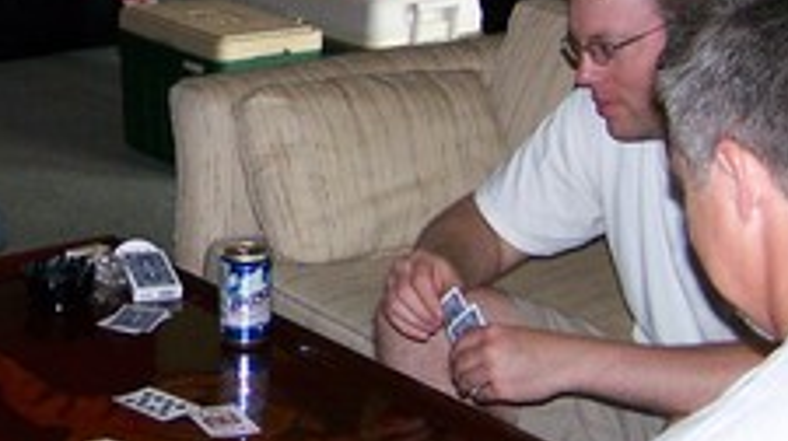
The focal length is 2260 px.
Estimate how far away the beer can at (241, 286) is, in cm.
289.5
